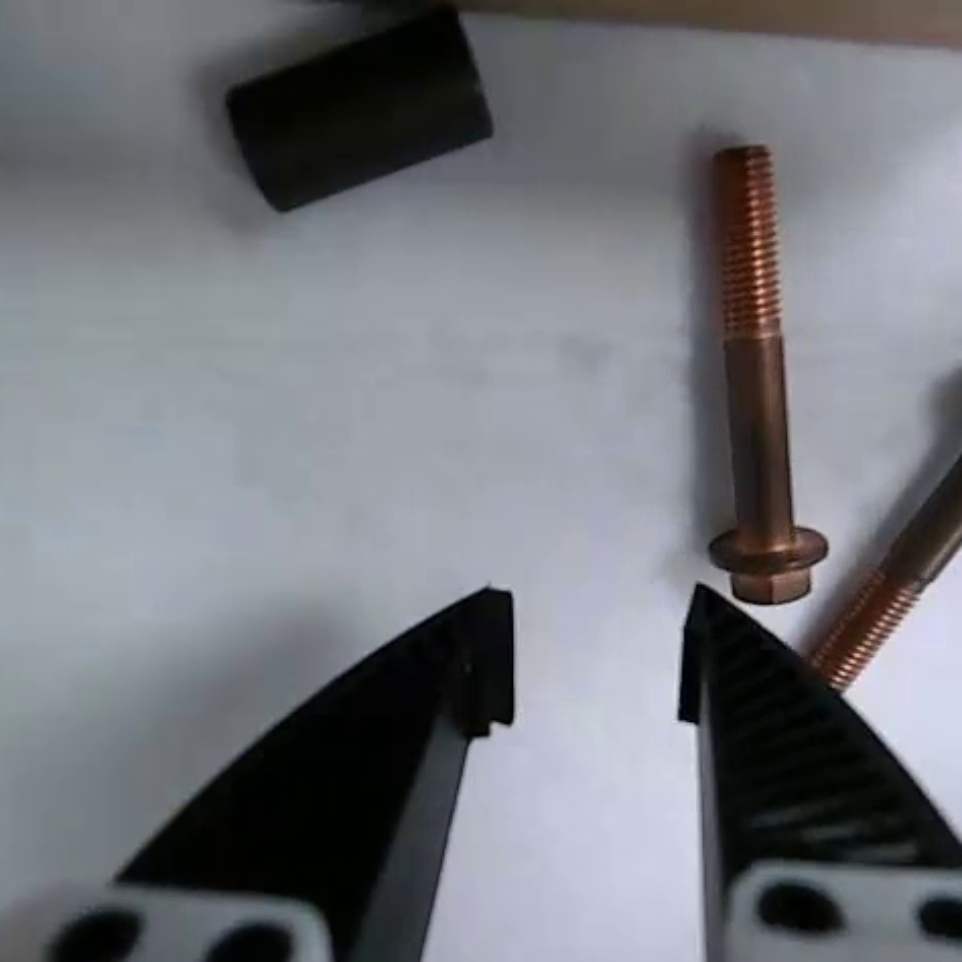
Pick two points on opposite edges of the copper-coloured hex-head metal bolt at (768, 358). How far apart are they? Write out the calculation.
Physical size: about 7.7 cm
Edges: (768, 151), (768, 603)
Apparent size = 603 - 151 = 452 px
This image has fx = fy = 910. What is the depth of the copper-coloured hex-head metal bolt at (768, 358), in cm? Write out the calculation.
Distance from the camera = focal length * physical size / apparent size = 910 * 7.7 / 452 = 15.5 cm
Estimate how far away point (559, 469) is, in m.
0.166
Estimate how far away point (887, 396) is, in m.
0.169
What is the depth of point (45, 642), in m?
0.166
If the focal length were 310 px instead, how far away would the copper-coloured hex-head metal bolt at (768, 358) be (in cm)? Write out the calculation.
Distance from the camera = focal length * physical size / apparent size = 310 * 7.7 / 452 = 5.3 cm
